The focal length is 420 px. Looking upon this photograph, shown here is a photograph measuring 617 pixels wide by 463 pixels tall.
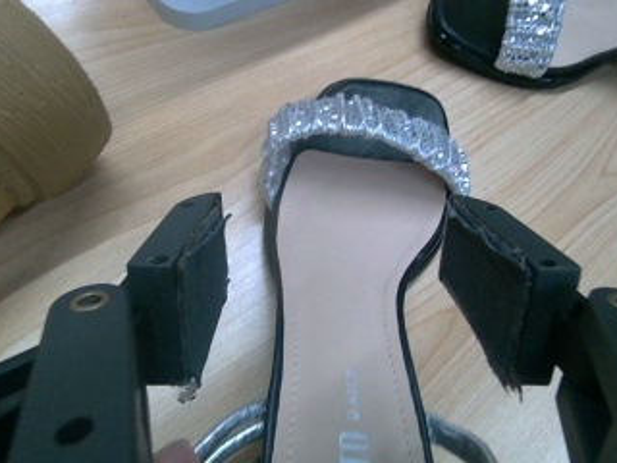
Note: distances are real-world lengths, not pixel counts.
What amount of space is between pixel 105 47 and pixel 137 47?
1.7 cm

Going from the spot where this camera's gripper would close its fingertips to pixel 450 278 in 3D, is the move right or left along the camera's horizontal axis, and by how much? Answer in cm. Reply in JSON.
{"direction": "right", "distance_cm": 3.2}

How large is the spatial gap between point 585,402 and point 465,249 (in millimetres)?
39

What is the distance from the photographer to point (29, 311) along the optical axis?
16.6 centimetres

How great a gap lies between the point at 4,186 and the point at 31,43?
0.158ft

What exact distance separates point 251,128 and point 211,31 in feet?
0.240

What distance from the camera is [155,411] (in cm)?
15.9

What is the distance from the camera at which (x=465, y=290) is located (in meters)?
0.098

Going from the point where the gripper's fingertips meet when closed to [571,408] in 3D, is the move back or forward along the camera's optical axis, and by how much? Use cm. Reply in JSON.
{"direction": "back", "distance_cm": 3.8}

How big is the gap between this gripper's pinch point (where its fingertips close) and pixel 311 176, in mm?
91

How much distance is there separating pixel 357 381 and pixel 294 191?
8.9 cm

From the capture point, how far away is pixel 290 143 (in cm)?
17.8

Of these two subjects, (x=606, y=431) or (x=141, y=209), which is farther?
(x=141, y=209)

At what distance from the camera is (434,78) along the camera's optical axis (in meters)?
0.262

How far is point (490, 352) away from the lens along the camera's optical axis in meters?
0.088

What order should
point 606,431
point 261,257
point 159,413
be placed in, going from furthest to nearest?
1. point 261,257
2. point 159,413
3. point 606,431

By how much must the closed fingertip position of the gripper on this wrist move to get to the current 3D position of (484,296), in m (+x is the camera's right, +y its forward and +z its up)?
(0.033, -0.018, -0.019)

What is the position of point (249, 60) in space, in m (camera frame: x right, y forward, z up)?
(-0.034, 0.242, 0.099)

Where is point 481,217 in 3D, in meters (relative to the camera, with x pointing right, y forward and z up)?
(0.039, 0.095, 0.003)

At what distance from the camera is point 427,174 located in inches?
8.23

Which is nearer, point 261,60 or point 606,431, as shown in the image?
point 606,431

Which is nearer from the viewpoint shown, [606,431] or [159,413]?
[606,431]

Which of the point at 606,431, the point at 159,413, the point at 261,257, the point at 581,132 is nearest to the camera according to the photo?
the point at 606,431

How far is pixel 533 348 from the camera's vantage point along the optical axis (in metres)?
0.079

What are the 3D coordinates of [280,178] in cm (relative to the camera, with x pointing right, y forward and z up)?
(-1.3, 19.0, 2.4)

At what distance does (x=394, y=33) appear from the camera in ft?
0.896

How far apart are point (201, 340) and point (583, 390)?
0.071 m
